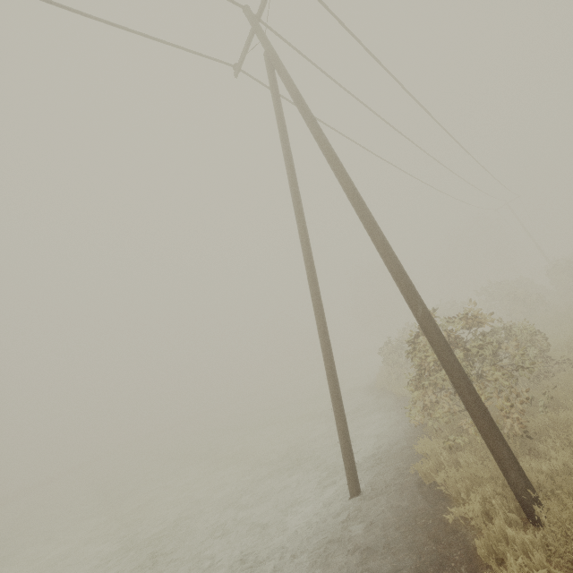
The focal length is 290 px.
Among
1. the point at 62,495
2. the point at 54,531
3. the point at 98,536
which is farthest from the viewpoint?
the point at 62,495

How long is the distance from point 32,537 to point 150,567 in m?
15.5

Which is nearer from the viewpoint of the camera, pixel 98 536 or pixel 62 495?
pixel 98 536

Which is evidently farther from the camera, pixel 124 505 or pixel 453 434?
pixel 124 505

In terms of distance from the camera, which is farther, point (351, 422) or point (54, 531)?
point (54, 531)

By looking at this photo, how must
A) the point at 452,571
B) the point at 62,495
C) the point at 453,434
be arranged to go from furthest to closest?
the point at 62,495 → the point at 453,434 → the point at 452,571

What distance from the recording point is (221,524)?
845cm

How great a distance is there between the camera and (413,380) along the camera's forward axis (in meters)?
8.09

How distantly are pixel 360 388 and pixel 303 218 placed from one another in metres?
18.0

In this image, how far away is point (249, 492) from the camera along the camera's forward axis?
10.0m

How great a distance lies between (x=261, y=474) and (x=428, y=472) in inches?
297

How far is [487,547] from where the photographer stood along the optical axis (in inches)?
154

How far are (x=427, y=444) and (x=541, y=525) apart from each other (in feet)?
8.45

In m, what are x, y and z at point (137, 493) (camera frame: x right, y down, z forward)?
(-8.93, 12.42, 17.17)

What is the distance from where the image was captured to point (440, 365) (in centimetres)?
725

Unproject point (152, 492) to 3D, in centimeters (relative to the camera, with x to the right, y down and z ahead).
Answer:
(-742, 1145, 1589)

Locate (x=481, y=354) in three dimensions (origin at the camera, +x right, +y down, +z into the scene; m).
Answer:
(4.76, 1.65, 7.01)

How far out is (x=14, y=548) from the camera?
15477 mm

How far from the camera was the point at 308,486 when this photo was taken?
8531 mm

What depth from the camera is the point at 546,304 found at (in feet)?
65.3

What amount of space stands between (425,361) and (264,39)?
31.0 ft
